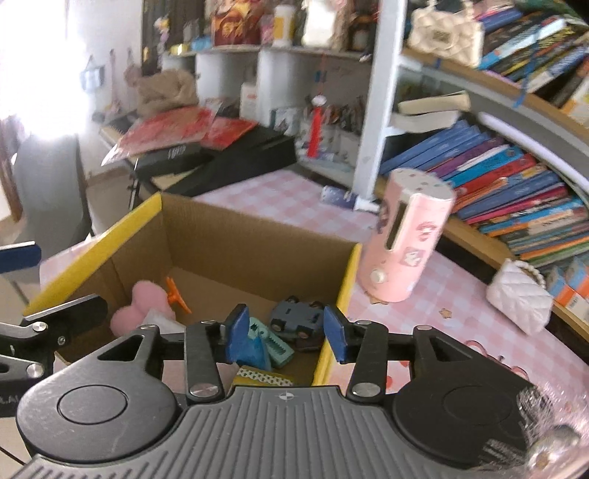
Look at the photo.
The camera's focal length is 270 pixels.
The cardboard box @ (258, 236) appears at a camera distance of 11in.
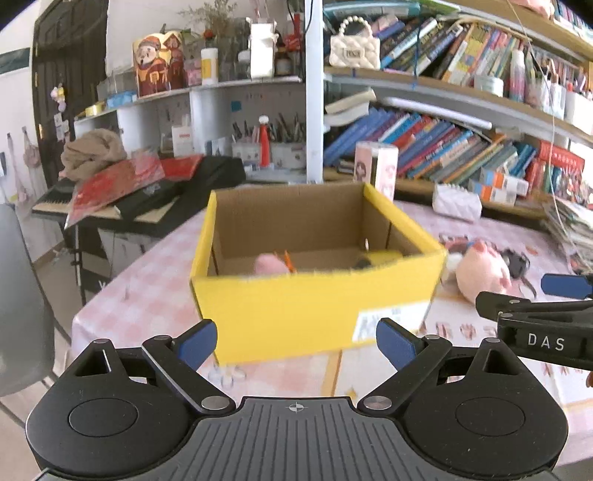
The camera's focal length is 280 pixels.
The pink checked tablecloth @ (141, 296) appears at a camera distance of 14in.
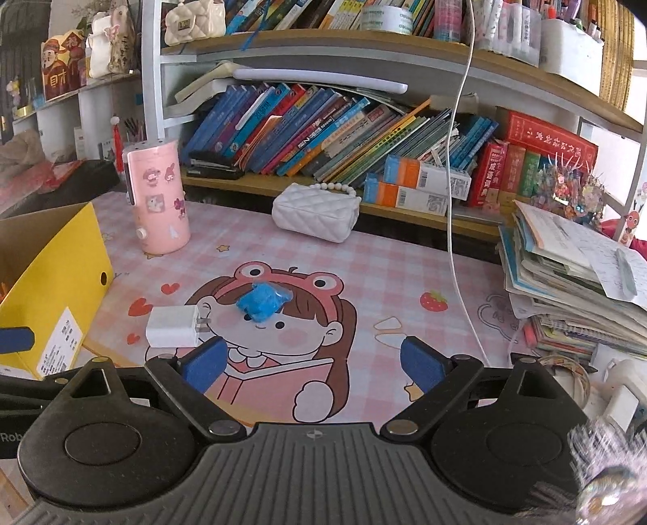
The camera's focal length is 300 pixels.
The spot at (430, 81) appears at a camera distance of 18in.
